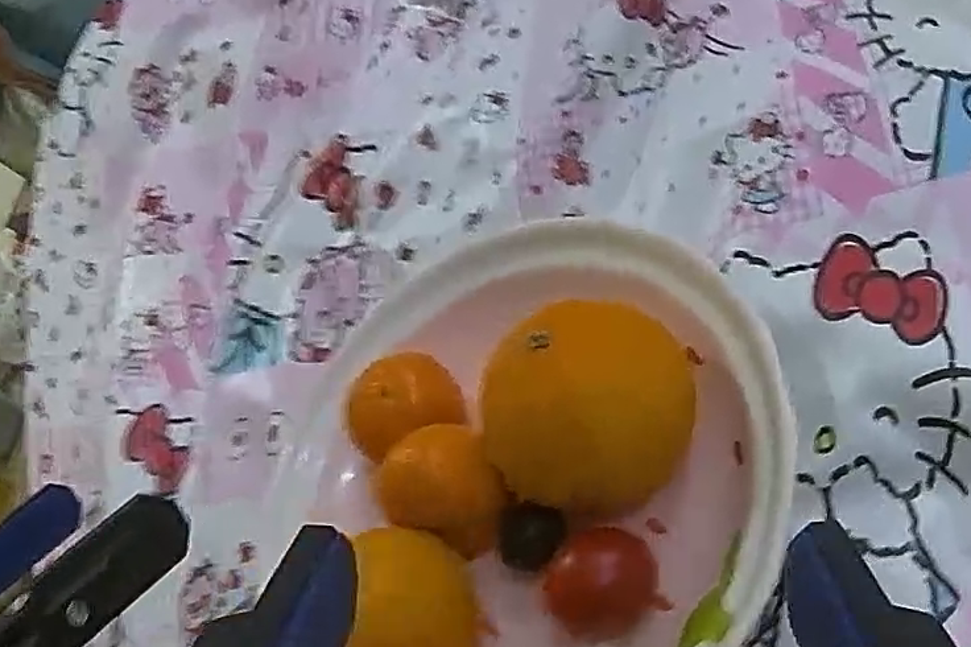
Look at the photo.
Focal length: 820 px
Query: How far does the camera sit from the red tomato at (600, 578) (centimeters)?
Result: 21.8
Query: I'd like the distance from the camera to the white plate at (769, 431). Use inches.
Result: 8.6
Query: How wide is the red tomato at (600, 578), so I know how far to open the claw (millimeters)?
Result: 34
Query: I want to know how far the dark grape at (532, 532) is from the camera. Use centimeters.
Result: 24.3
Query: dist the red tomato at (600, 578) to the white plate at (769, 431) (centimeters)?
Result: 6.2
